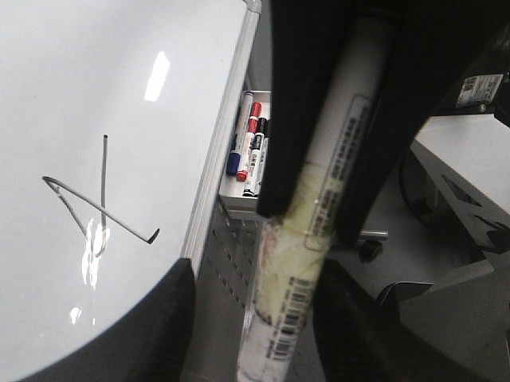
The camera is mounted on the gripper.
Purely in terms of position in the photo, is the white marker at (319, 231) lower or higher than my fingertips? higher
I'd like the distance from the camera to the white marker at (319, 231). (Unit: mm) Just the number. 101
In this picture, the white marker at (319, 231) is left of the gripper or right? right
